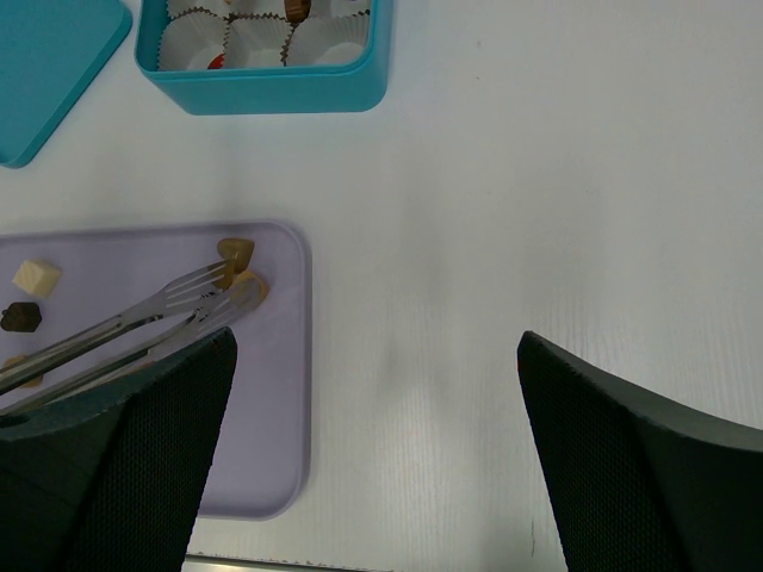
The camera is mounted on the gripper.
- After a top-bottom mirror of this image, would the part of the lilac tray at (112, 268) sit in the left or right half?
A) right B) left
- B)
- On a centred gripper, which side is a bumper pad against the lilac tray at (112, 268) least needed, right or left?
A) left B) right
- B)
